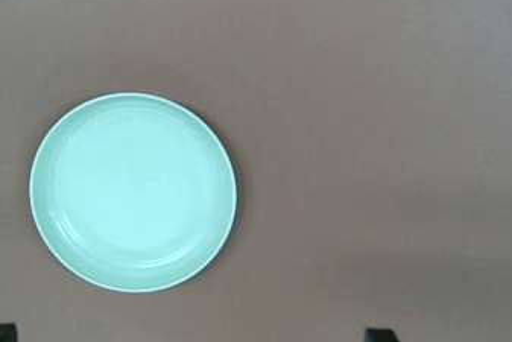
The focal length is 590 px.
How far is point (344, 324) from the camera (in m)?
0.608
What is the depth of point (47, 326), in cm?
61.6
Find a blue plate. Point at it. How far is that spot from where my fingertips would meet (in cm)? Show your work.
Where the fingertips would meet: pixel (195, 341), depth ≈ 16.4 cm
Blue plate: pixel (131, 186), depth ≈ 58.3 cm
Forward = object depth − fingertip depth = 58.3 − 16.4 = 41.9 cm
Right of the fingertips ≈ -9.1 cm
Down from the fingertips ≈ -0.1 cm
Distance = √(forward² + right² + down²) = √(41.9² + (-9.1)² + (-0.1)²) = 42.9 cm
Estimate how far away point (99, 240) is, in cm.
59.1
